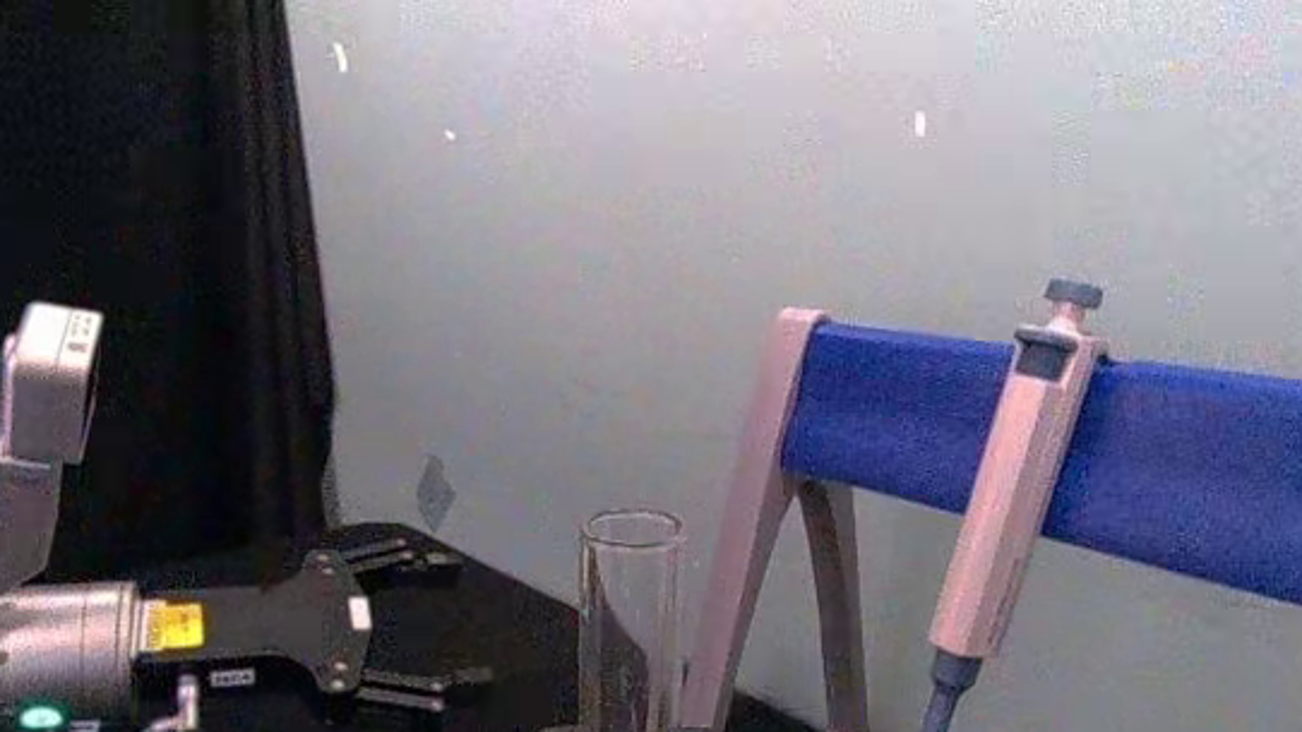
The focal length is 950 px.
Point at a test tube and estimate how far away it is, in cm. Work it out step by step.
Position in the image: (630, 550)
Opposite edges: (582, 727), (671, 729)
Apparent size = sqrt((671 - 582)^2 + (729 - 727)^2) = 89 px
Physical size ≈ 1.3 cm
Depth = focal length * physical size / apparent size = 950 * 1.3 / 89 = 13.9 cm
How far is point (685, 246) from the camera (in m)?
0.620
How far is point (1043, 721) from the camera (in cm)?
48.7
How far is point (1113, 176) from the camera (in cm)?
42.0
